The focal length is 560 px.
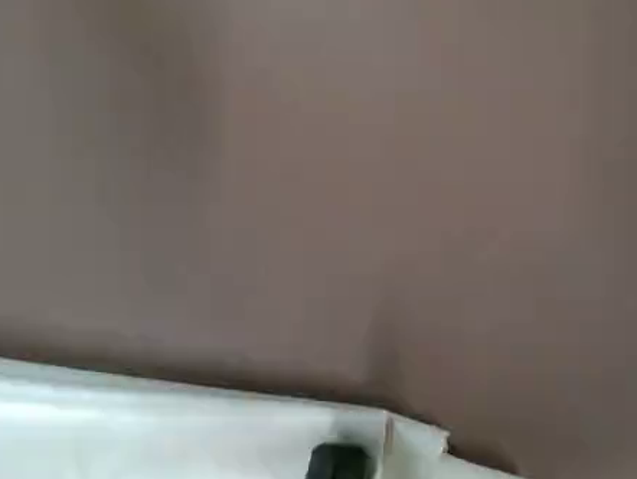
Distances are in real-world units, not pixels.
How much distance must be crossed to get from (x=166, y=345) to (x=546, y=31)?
14.4 centimetres

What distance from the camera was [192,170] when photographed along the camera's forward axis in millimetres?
175

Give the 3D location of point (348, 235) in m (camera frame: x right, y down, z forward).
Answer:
(0.009, -0.001, 0.162)

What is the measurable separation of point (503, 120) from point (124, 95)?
11.5cm

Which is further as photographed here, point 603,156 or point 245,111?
point 245,111

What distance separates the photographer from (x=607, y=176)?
0.485 feet

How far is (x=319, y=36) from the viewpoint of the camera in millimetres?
171

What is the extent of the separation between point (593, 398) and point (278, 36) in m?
0.138

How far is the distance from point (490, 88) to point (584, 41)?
2.9cm

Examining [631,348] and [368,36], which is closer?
[631,348]

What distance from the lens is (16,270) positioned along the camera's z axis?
0.183 metres

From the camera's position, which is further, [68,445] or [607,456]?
[68,445]

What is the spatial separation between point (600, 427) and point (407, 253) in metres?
0.071

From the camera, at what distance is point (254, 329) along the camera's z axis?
0.165m

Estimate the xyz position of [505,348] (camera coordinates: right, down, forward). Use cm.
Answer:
(5.2, 3.0, 14.9)

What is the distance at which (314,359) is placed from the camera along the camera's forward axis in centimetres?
16.0

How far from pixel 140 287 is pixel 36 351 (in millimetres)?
39

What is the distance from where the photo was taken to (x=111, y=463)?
0.550 feet

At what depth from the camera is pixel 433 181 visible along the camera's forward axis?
6.24 inches

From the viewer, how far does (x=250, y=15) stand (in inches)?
6.94

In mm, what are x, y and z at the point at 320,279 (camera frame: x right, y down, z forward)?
(1, 12, 162)
